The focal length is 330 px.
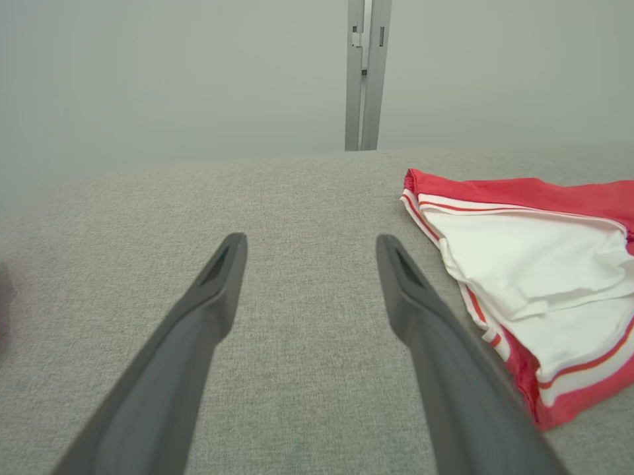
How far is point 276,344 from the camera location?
0.206m

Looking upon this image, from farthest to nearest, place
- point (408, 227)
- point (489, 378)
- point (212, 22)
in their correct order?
point (212, 22) > point (408, 227) > point (489, 378)

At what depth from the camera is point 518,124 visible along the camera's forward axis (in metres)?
0.772

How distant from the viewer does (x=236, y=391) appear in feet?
0.606

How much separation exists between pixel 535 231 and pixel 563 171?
191 mm

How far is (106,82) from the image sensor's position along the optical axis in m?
0.639

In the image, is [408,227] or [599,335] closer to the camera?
[599,335]

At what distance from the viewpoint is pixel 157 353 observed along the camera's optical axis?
6.2 centimetres

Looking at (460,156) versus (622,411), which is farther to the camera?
(460,156)

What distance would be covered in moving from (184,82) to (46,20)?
10.85 inches

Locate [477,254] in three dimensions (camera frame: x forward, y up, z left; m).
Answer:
(0.240, -0.012, -0.117)

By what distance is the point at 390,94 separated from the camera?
2.310ft

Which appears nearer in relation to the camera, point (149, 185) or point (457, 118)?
point (149, 185)

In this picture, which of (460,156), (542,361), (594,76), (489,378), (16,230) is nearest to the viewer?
(489,378)

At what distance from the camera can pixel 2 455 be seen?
0.515 feet

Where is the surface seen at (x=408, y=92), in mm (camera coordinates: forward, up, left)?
(704, 321, -201)

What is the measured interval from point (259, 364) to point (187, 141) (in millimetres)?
673

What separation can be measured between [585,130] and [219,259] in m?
1.025

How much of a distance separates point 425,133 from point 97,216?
2.279 feet

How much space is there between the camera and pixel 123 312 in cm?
22.5

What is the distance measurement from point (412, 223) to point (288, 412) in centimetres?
19.1

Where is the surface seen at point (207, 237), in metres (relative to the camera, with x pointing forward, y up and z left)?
(0.289, 0.001, 0.099)

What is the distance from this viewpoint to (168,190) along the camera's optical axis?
368 mm
